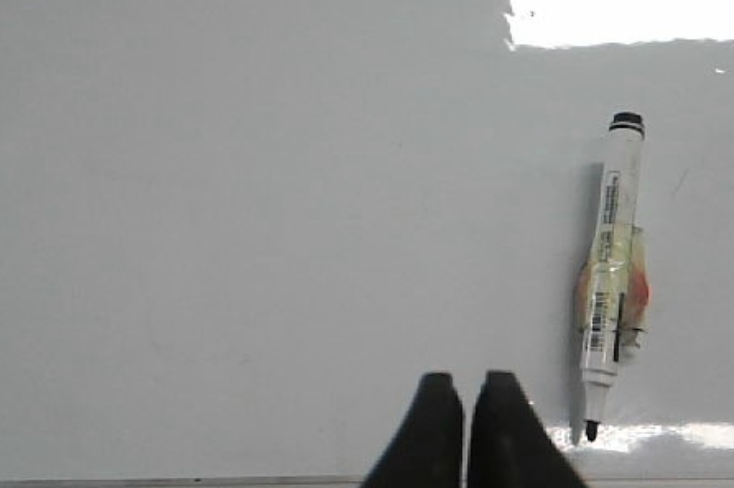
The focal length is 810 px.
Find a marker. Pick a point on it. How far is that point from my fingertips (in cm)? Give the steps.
Where the fingertips would meet: at (465, 431), depth ≈ 11.6 cm
Marker: at (616, 291), depth ≈ 32.6 cm
Ahead = object depth − fingertip depth = 32.6 − 11.6 = 21.0 cm
Right of the fingertips ≈ 6.0 cm
Down from the fingertips ≈ 0.4 cm
Straight-line distance = √(ahead² + right² + down²) = √(21.0² + 6.0² + 0.4²) = 21.8 cm
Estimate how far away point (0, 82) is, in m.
0.38
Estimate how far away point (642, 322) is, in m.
0.34
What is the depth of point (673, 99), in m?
0.38
